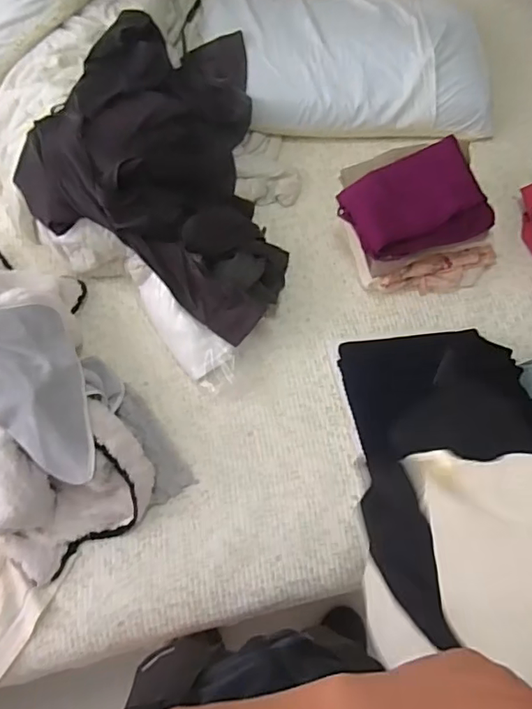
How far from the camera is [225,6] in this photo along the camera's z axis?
1163 millimetres

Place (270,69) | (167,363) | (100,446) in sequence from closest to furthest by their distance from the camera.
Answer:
(100,446) < (167,363) < (270,69)

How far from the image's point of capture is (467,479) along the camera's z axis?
48.6 centimetres

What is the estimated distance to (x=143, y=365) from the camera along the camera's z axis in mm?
1008

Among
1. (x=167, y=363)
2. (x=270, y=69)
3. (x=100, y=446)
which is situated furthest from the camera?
(x=270, y=69)

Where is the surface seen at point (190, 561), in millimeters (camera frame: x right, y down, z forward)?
(-123, 337, 874)

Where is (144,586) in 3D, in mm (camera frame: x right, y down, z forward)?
(-196, 373, 867)

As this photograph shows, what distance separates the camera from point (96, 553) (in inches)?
34.78

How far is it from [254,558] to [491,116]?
3.578 feet

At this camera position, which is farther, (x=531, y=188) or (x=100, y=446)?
(x=531, y=188)

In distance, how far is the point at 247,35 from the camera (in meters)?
1.11

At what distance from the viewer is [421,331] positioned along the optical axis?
1.02 metres

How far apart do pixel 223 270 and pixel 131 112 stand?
332 millimetres

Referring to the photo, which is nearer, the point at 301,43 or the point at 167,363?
the point at 167,363

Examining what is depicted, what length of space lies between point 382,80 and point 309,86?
16.1cm

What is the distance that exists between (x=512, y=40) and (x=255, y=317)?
3.146 feet

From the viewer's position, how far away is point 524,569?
1.384ft

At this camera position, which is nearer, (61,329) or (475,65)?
(61,329)

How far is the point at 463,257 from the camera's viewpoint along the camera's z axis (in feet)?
3.29

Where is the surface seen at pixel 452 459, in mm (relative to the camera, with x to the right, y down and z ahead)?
(182, 102, 514)

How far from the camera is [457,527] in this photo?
48.1 centimetres

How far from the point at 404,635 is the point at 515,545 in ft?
0.43

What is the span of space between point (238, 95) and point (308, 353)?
0.55 m
